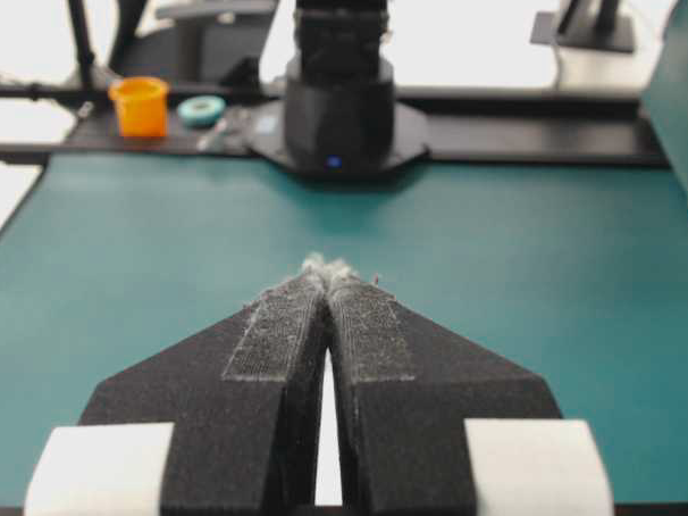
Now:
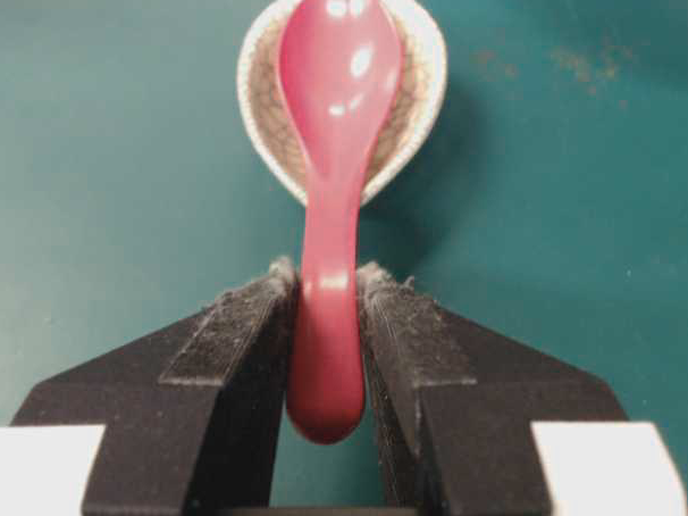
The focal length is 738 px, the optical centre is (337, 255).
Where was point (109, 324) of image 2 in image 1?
out of view
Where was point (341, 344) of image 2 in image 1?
out of view
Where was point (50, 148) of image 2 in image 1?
out of view
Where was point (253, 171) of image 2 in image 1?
out of view
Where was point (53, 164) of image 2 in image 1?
out of view
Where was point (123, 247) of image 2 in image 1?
out of view
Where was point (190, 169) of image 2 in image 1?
out of view
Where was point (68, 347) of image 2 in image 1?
out of view
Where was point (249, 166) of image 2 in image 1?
out of view
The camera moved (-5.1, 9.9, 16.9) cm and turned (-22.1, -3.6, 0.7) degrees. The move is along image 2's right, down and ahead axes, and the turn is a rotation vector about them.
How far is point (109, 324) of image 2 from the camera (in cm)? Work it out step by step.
Same point in image 1: out of view, so can't triangulate
Estimated depth ≈ 21.1 cm
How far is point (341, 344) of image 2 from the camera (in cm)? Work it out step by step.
Same point in image 1: out of view, so can't triangulate
Estimated depth ≈ 15.5 cm
